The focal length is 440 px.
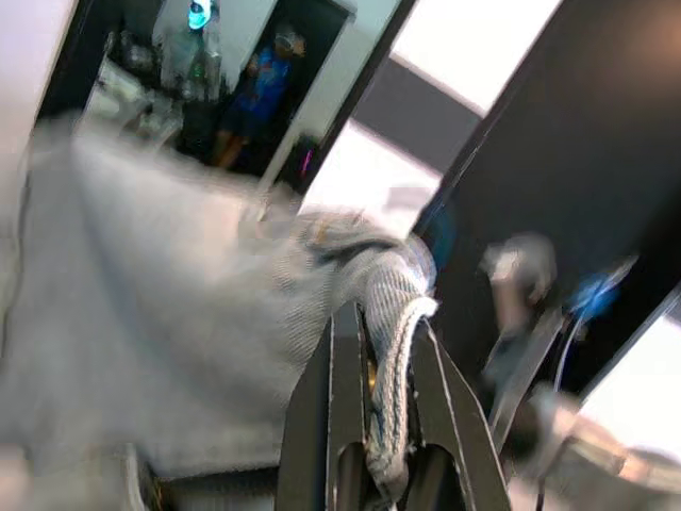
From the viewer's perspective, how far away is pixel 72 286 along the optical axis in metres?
0.16

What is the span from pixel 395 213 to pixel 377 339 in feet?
3.71

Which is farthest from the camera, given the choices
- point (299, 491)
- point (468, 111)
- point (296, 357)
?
point (468, 111)

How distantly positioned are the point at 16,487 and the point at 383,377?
0.434 feet

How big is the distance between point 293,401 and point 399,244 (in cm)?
5.7

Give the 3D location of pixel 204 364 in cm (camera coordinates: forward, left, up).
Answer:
(12.1, 3.9, -3.2)

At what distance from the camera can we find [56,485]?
0.413 feet

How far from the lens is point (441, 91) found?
1.11 metres

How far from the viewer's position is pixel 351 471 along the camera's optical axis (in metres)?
0.07

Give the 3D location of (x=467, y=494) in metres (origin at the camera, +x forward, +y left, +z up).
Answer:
(0.064, -0.019, -0.037)

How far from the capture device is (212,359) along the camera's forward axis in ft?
0.40

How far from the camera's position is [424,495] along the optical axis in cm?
6.8

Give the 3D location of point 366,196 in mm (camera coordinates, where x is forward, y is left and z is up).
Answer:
(1185, -67, 157)

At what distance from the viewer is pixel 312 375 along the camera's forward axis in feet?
0.25

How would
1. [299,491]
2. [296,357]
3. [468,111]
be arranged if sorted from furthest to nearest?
1. [468,111]
2. [296,357]
3. [299,491]

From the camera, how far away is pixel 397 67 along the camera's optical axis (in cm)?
110.1

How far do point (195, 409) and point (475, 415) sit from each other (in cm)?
8.3

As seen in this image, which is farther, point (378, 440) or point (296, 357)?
point (296, 357)

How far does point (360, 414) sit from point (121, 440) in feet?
0.31

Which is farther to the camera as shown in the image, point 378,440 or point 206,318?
point 206,318

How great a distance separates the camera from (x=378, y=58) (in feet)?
3.59

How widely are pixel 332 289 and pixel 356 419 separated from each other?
53 millimetres

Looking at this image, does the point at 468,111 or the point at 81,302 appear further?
the point at 468,111
